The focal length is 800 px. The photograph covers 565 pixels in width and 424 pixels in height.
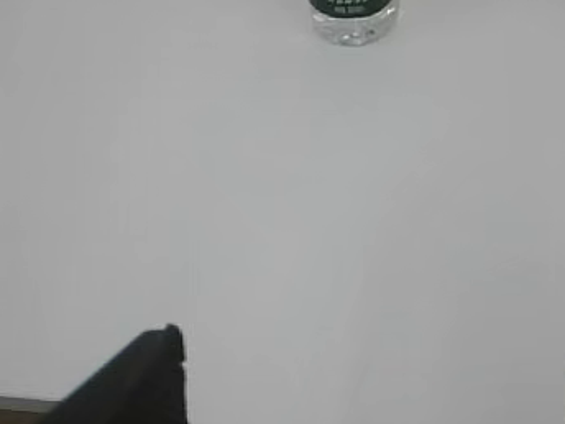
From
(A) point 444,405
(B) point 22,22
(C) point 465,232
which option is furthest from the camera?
(B) point 22,22

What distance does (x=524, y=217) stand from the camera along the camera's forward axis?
44.8 cm

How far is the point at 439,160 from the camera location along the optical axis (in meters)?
0.483

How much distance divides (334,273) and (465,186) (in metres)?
0.097

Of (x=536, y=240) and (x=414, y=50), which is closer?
(x=536, y=240)

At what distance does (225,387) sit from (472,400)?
0.401 feet

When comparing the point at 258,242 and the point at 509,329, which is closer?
the point at 509,329

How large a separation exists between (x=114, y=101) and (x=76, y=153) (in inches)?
1.90

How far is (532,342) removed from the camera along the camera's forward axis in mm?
400

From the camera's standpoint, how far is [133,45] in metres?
0.584

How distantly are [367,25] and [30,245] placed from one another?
25.5 cm

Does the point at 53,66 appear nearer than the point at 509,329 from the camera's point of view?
No

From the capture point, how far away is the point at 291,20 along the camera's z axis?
0.583 meters

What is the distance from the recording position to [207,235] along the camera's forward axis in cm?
47.1

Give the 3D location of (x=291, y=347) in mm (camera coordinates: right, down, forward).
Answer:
(5, 70, 420)

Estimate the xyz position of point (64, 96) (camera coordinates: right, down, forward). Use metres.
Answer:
(-0.143, -0.078, 0.559)

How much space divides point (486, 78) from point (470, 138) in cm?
5.7

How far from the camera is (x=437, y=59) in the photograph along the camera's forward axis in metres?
0.539

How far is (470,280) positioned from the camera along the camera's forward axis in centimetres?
42.8

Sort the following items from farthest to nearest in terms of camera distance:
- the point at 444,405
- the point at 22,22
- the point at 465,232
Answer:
1. the point at 22,22
2. the point at 465,232
3. the point at 444,405

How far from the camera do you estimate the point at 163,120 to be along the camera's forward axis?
53.4cm

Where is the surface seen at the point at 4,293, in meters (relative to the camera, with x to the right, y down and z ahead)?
(-0.150, 0.044, 0.466)

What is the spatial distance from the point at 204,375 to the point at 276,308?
0.166ft
